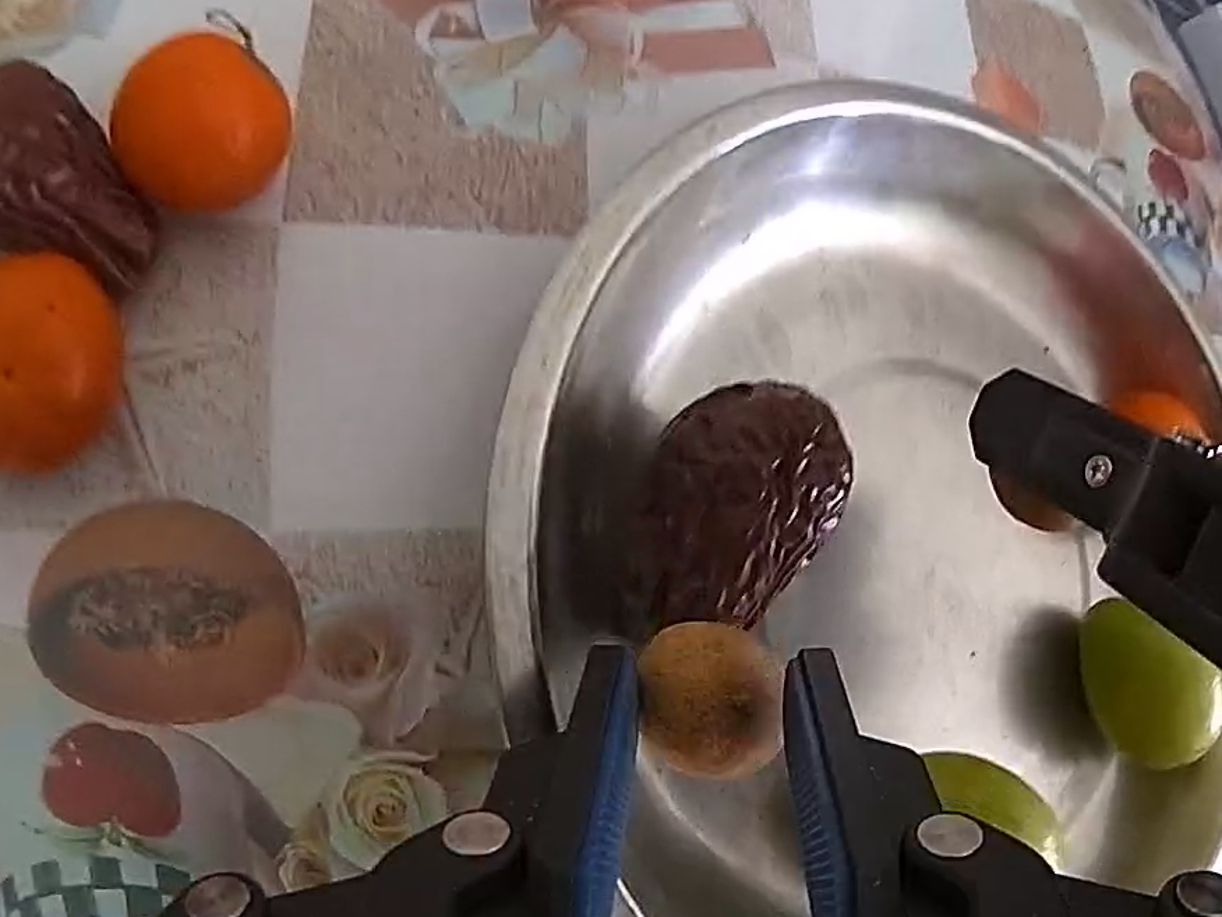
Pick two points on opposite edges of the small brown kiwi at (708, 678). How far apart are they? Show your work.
Real size: about 2.2 cm
Edge pixels: (708, 623), (708, 776)
Size in pixels = 776 - 623 = 153 px
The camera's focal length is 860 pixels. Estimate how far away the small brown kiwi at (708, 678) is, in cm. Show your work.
Depth = focal length * real size / size in pixels = 860 * 2.2 / 153 = 12.4 cm
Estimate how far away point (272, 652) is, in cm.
12.9
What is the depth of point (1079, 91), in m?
0.260
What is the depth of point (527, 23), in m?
0.175
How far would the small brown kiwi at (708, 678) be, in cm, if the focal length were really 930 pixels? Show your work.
Depth = focal length * real size / size in pixels = 930 * 2.2 / 153 = 13.4 cm
